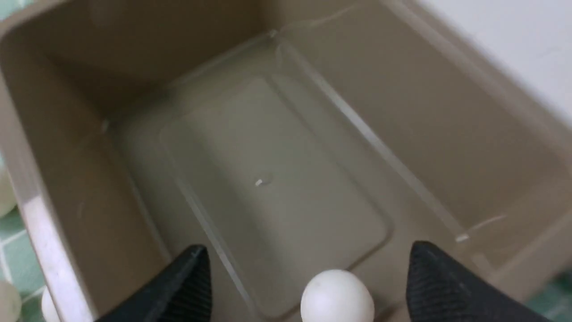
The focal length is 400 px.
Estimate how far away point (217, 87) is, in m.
0.329
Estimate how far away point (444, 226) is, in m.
0.259
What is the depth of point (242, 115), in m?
0.314
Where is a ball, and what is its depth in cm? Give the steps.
Position in the image: (336, 298)
Edge pixels: (302, 295), (370, 295)
Span in pixels = 370 - 302 = 68 px
Actual span: about 3.5 cm
Depth = focal length * actual span / span in pixels = 400 * 3.5 / 68 = 20.6 cm
